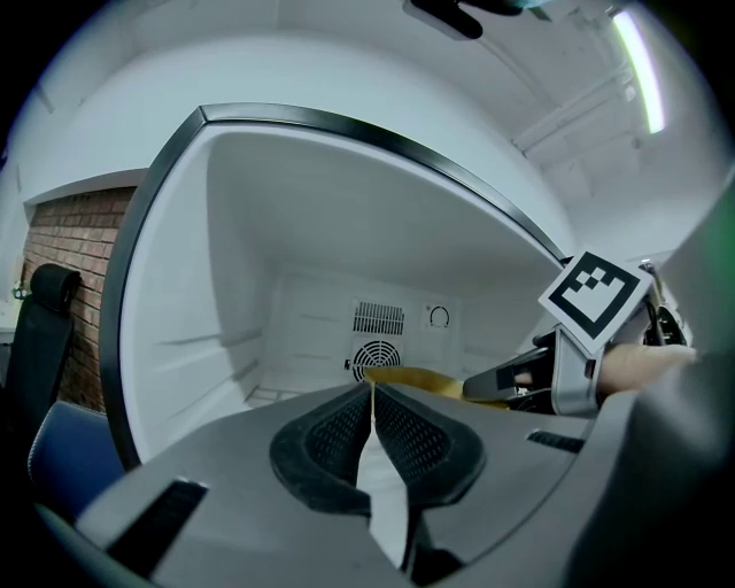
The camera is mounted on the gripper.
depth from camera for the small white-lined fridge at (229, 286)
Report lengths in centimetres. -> 11.2 cm.
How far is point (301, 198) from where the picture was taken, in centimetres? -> 9.7 cm.
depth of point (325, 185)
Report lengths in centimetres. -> 8.9 cm.
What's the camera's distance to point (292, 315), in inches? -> 9.9 in.
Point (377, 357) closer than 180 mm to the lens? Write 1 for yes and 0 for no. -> 0
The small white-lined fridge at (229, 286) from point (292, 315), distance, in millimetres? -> 144 mm.
